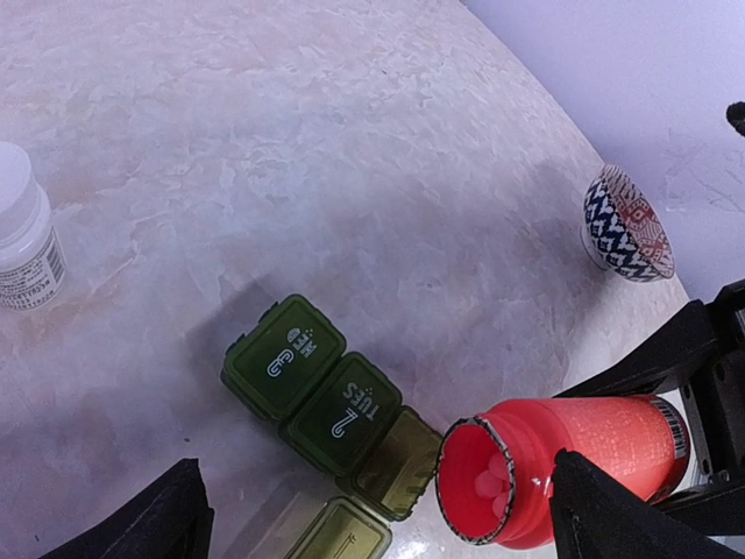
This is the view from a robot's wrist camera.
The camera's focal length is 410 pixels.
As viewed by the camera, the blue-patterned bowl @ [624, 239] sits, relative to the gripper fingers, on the right.
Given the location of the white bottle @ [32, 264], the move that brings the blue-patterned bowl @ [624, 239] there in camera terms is 30.2 cm left, 2.7 cm down and 18.2 cm back.
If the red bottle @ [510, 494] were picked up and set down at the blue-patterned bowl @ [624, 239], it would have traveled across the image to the right.
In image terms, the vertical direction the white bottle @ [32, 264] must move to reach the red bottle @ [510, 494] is down.
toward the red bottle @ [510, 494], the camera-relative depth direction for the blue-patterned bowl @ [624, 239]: closer
